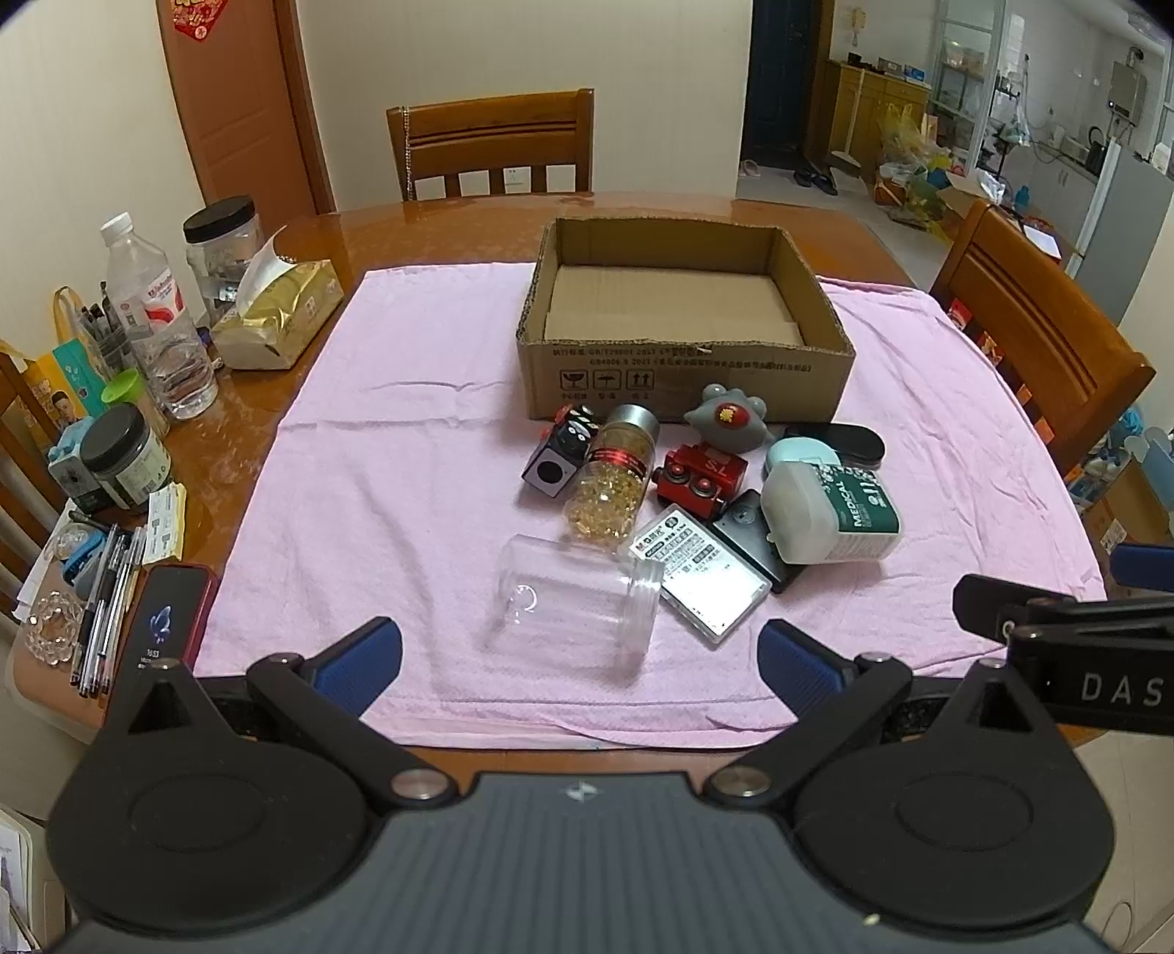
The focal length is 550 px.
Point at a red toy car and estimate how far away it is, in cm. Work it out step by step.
Position in the image: (698, 478)
Edges: (664, 462), (736, 495)
Apparent size = sqrt((736 - 664)**2 + (495 - 462)**2) = 79 px
Actual size ~ 5.4 cm
Depth = focal length * actual size / apparent size = 550 * 5.4 / 79 = 37.6 cm
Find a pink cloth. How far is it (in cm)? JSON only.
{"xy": [389, 498], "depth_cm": 38.4}
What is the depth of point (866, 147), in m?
2.866
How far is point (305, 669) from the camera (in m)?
0.095
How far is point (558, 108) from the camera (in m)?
0.834
